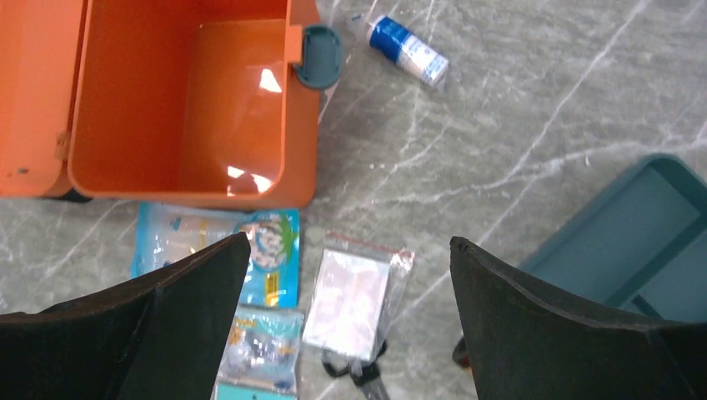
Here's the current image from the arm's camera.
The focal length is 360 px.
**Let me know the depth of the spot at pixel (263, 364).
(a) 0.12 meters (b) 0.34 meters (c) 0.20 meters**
b

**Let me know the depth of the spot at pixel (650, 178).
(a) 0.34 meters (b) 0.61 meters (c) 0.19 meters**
a

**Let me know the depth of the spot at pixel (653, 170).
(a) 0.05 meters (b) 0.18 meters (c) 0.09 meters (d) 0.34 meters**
d

